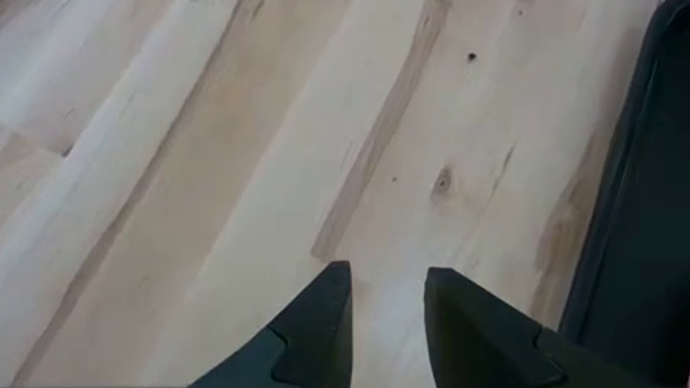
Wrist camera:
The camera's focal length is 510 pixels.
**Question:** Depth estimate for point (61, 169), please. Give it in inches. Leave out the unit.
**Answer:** 10.1

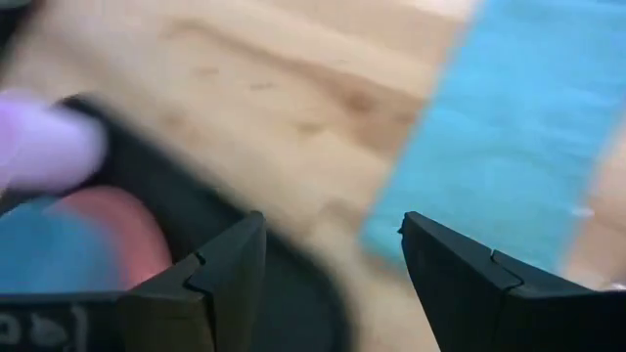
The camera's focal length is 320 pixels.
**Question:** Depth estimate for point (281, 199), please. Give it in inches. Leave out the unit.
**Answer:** 11.8

